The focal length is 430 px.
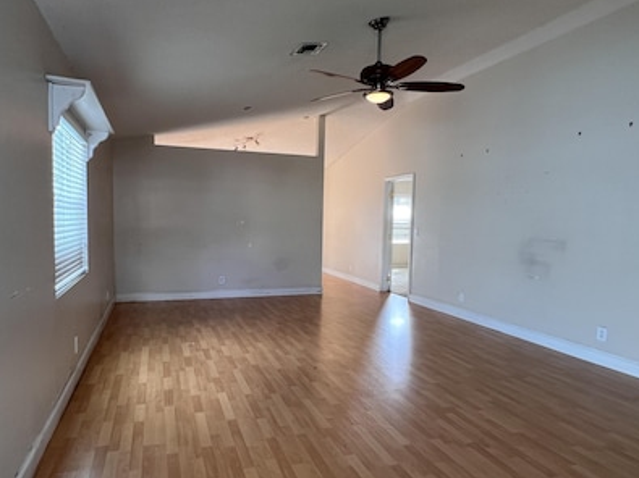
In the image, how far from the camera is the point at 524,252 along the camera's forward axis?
196 inches

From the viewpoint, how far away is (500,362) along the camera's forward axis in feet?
13.7

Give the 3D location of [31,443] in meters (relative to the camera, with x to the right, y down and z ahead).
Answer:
(-1.48, 1.05, 2.11)

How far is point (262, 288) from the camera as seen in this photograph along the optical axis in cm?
739

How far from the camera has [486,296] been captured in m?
5.50

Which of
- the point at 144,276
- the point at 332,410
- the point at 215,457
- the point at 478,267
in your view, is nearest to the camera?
the point at 215,457

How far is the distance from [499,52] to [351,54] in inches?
86.0

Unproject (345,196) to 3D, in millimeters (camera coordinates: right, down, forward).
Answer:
(519, -898, 9177)

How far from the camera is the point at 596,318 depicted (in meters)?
4.23

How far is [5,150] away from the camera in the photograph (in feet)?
5.84

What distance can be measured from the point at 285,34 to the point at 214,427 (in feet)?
9.27

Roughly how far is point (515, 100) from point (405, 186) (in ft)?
15.5

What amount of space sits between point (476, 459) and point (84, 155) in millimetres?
3852

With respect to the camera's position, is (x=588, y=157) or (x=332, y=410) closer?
(x=332, y=410)

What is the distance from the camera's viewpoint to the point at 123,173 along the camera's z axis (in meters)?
6.46

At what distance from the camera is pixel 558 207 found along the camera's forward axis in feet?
15.1

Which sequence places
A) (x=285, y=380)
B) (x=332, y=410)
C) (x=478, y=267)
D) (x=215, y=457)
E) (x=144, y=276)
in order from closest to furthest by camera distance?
(x=215, y=457)
(x=332, y=410)
(x=285, y=380)
(x=478, y=267)
(x=144, y=276)

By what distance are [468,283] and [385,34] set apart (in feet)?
11.2

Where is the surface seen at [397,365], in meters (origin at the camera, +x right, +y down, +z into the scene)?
(0.70, 1.17, 3.97)

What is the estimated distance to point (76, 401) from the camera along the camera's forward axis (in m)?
2.95

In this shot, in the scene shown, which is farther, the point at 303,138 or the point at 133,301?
the point at 303,138

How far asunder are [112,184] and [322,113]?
11.5 feet
